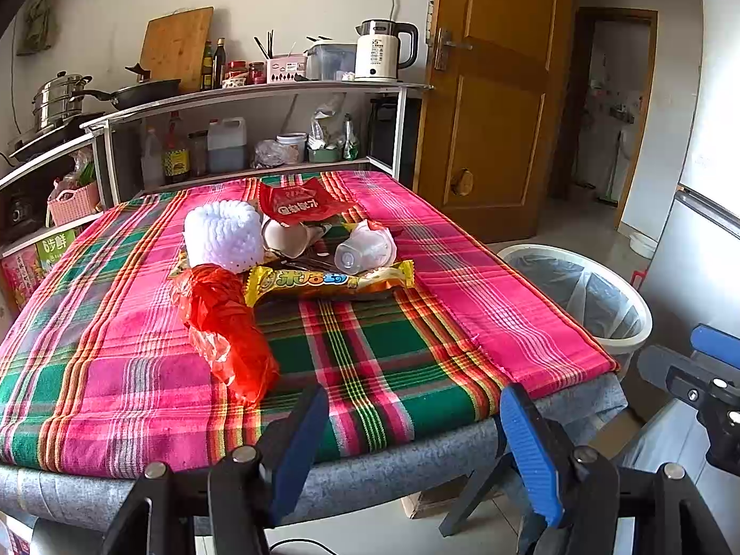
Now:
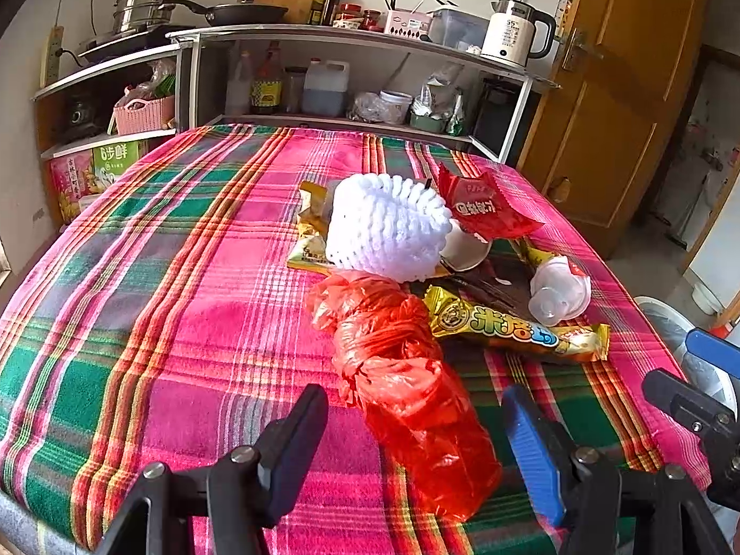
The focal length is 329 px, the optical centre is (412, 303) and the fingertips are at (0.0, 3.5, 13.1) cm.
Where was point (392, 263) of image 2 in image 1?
[224, 257]
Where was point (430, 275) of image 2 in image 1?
[260, 262]
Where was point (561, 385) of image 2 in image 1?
[370, 315]
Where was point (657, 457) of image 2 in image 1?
[478, 356]
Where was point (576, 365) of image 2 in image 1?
[387, 298]
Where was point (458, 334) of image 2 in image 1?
[271, 293]
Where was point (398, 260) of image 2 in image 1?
[226, 254]
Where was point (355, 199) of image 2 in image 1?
[195, 223]
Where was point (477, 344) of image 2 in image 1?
[293, 299]
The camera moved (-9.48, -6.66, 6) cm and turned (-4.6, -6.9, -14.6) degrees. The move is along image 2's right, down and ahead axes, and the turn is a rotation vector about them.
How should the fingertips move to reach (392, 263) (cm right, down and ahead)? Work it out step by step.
Match in image 1: (224, 257)
Lens distortion: too large to triangulate
Depth by eye ≈ 17.6 cm
Right of the camera = (x - centre x) × depth / focal length = (392 - 412) × 17.6 / 329 = -1.1 cm
Down from the camera = (y - centre y) × depth / focal length = (263 - 303) × 17.6 / 329 = -2.1 cm
From the fingertips = (right, down, depth) - fingertips = (-1.1, -2.1, 17.6) - (0.0, 3.5, 13.1) = (-1.1, -5.6, 4.5) cm
Between the fingers? no
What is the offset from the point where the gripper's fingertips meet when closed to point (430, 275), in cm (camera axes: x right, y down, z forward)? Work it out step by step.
Match in image 1: (260, 262)
Lens distortion: too large to triangulate
Depth by eye ≈ 19.7 cm
Right of the camera = (x - centre x) × depth / focal length = (430 - 412) × 19.7 / 329 = 1.1 cm
Down from the camera = (y - centre y) × depth / focal length = (275 - 303) × 19.7 / 329 = -1.7 cm
From the fingertips = (right, down, depth) - fingertips = (1.1, -1.7, 19.7) - (0.0, 3.5, 13.1) = (1.1, -5.2, 6.6) cm
Between the fingers? no
